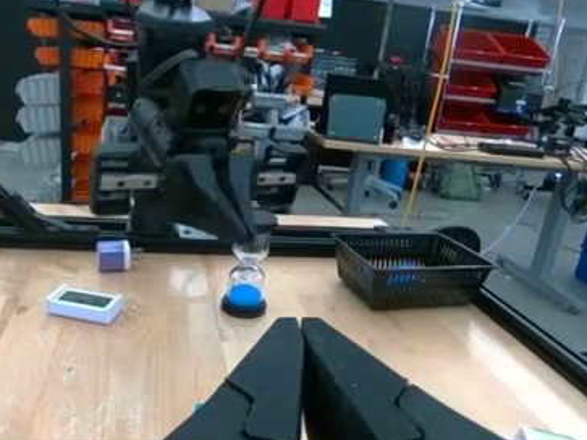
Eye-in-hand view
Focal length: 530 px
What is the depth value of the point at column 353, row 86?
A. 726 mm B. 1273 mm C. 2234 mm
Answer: C
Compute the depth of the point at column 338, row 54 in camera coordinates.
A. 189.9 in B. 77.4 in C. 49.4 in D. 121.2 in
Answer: A
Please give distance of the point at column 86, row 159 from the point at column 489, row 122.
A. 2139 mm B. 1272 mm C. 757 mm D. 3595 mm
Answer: D
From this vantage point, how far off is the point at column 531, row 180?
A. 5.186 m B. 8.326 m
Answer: A
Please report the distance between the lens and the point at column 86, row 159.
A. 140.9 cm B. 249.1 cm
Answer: B
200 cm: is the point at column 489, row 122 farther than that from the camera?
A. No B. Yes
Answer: B
